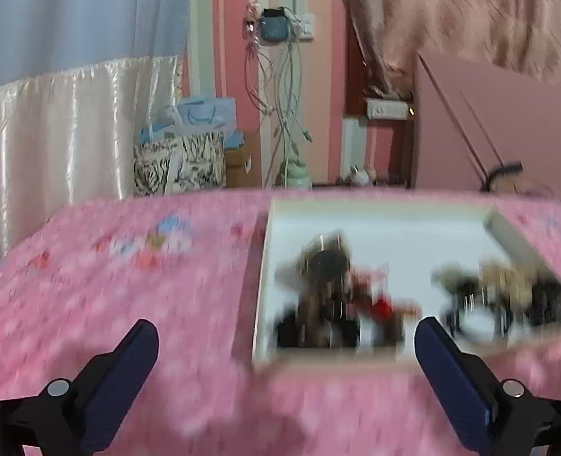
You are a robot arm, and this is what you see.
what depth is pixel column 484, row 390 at The depth is 0.061 m.
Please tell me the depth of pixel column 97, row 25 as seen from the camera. It's roughly 0.414 m from the lens.
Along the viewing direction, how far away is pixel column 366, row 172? Its depth is about 1.116 m.
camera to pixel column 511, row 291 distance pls Close to 0.240 m.
